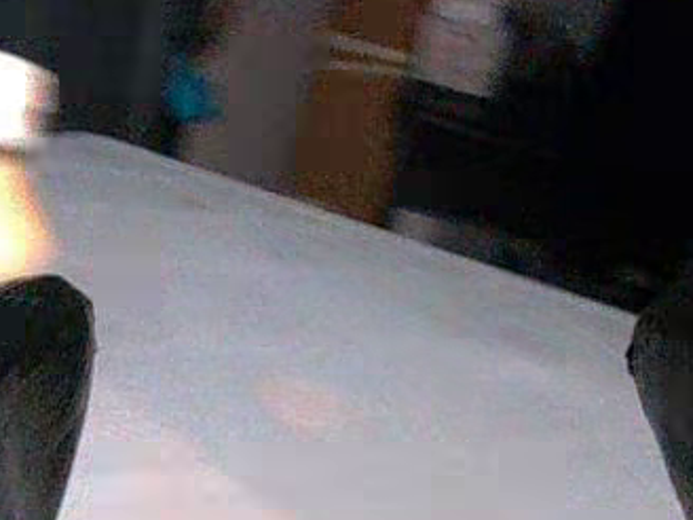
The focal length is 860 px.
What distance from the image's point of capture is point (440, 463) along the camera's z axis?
37.9cm

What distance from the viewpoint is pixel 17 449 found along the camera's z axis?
74 millimetres

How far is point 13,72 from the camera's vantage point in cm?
20.8

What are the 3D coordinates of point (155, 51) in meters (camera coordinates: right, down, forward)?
(-0.206, -0.223, 0.907)

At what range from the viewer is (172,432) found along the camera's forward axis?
0.34 meters

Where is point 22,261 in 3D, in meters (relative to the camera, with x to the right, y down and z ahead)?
(-0.087, 0.000, 0.223)

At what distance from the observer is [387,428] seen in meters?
0.40

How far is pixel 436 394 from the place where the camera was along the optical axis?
45.4 centimetres

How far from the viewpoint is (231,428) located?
360 millimetres

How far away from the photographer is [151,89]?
0.92 m

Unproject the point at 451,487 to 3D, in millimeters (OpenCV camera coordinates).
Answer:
(43, 95, 362)

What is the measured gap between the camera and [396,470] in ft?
1.19

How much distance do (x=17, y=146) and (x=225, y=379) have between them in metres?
0.21
